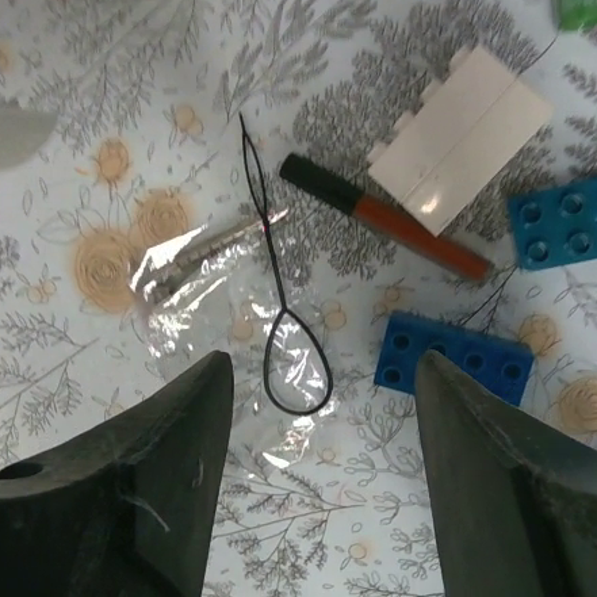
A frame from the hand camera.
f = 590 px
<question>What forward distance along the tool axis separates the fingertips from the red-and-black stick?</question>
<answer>approximately 108 millimeters</answer>
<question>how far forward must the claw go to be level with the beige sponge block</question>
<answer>approximately 109 millimeters</answer>
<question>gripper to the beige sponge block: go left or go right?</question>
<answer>right</answer>
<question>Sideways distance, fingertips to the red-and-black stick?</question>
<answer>26 millimeters right</answer>
